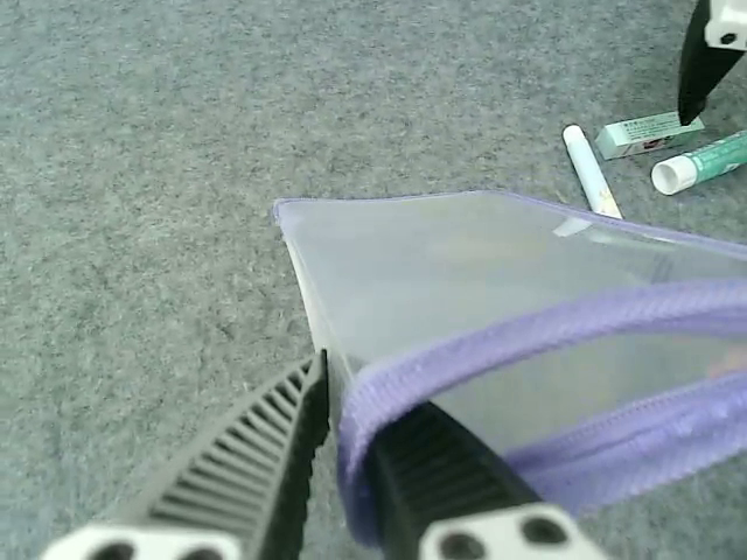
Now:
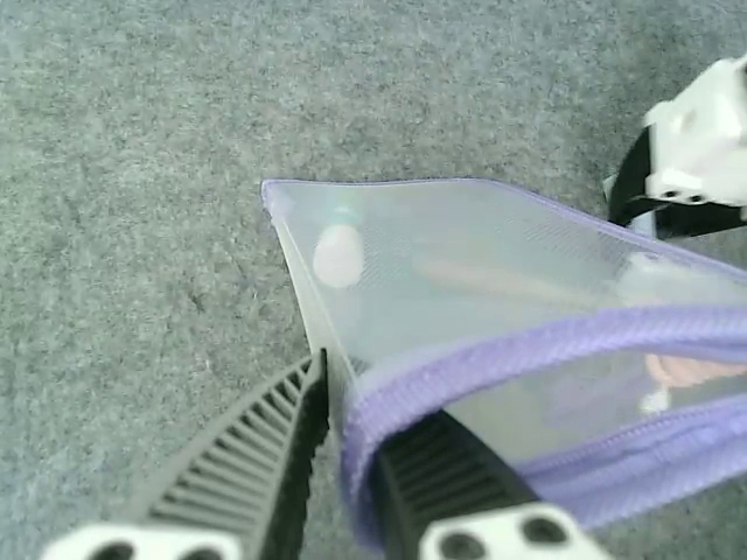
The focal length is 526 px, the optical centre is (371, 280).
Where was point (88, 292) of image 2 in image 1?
[122, 343]
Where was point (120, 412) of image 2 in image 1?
[167, 452]
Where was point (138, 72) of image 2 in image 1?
[144, 153]
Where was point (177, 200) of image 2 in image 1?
[194, 246]
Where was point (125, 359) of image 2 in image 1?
[165, 400]
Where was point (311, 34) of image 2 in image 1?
[290, 89]
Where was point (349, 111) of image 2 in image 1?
[337, 140]
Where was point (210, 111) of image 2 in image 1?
[212, 168]
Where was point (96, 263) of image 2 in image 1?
[126, 316]
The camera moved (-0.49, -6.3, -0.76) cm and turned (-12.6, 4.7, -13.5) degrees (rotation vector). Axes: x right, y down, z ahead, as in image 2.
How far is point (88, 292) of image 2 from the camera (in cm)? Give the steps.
Match in image 1: (122, 343)
Lens distortion: small
Without the rotation = (122, 343) rotated by (12.6, -4.7, 13.5) degrees = (70, 159)
Parallax in y = 159 - 292 = -133 px
Pixels from centre = 159 - 280 = -121 px
Depth = (focal length * move down - pixels from centre * move ahead) / parallax = (526 * (-6.3) - (-121) * (-0.76)) / (-133) = (-3313.8 - 91.96) / (-133) = -3405.76 / (-133) = 25.6 cm
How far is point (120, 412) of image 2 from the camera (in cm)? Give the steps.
Match in image 1: (167, 452)
Lens distortion: small
Without the rotation = (167, 452) rotated by (12.6, -4.7, 13.5) degrees = (103, 279)
Parallax in y = 279 - 412 = -133 px
Pixels from centre = 279 - 280 = -1 px
Depth = (focal length * move down - pixels from centre * move ahead) / parallax = (526 * (-6.3) - (-1) * (-0.76)) / (-133) = (-3313.8 - 0.76) / (-133) = -3314.56 / (-133) = 24.9 cm
